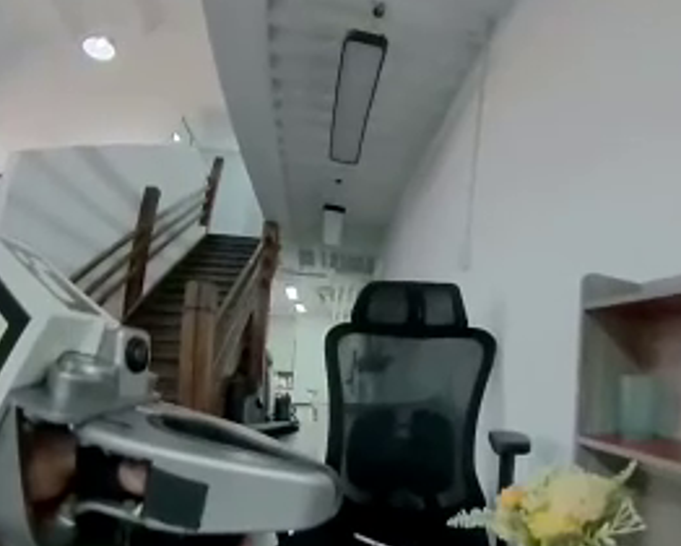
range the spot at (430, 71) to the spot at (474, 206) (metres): 1.20
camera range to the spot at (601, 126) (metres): 0.77
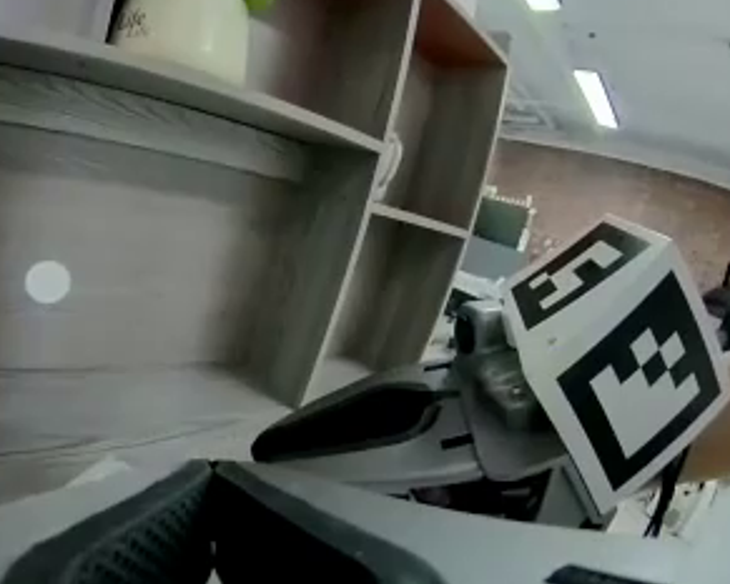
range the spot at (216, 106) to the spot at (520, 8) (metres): 3.53
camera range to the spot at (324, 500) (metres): 0.09
